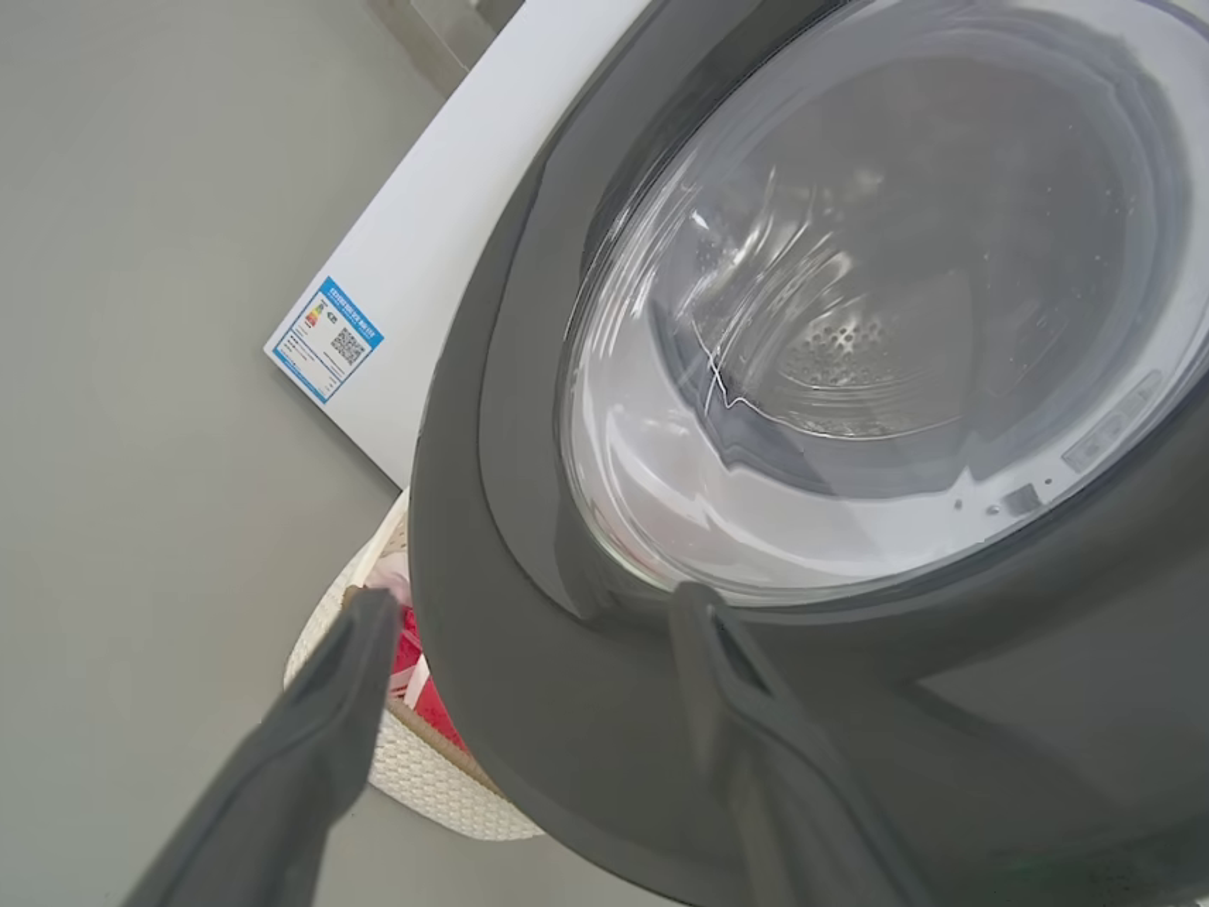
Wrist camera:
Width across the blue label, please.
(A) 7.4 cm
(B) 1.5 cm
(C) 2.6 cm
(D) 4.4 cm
A
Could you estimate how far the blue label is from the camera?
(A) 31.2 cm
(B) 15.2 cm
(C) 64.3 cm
C
